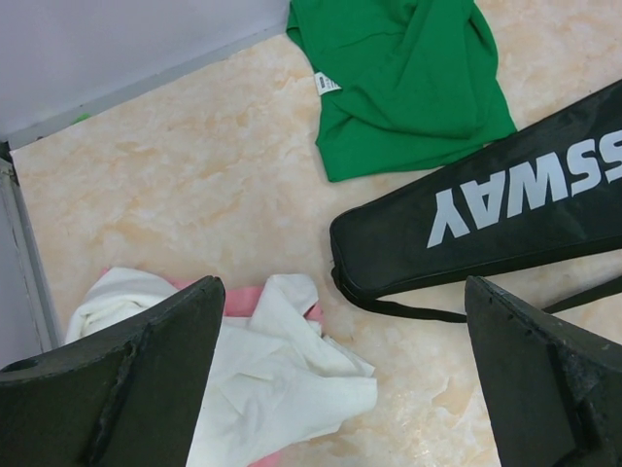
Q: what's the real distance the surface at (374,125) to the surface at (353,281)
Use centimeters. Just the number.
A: 16.8
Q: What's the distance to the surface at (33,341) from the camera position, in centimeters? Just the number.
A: 47.0
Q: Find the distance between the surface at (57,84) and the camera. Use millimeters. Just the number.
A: 504
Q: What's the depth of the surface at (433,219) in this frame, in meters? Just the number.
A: 0.405
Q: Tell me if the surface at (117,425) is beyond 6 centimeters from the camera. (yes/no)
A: yes
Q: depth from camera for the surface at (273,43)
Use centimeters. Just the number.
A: 52.0
